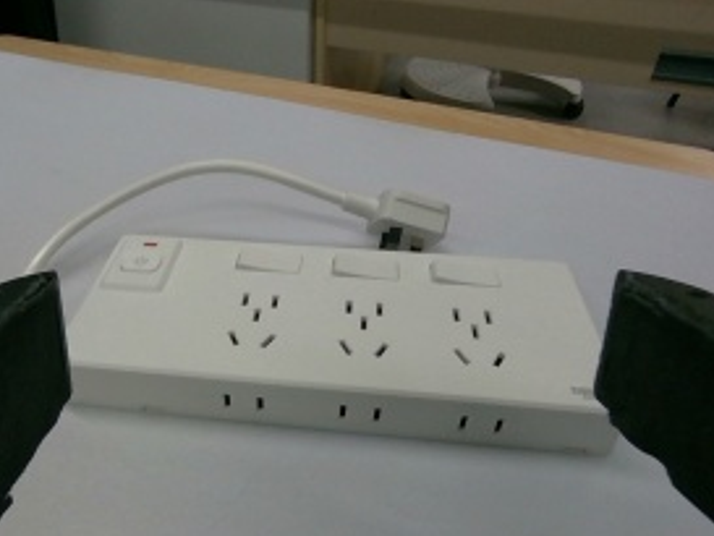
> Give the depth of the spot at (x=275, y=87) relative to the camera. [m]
0.549
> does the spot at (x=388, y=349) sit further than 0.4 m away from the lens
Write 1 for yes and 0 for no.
0
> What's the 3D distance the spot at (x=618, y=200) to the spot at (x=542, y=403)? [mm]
205
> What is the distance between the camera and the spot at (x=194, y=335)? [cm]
22.1
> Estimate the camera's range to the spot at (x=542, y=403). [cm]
21.1
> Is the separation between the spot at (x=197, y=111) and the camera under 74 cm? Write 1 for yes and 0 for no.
1
